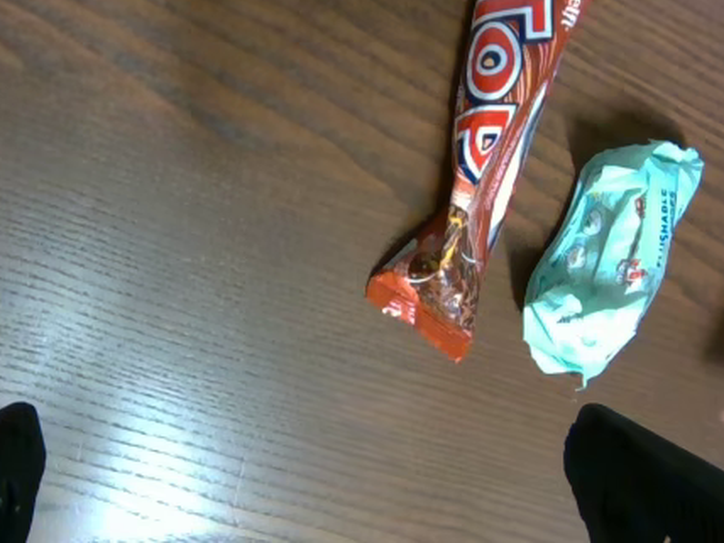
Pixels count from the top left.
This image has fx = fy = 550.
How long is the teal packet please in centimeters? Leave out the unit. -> 11.2
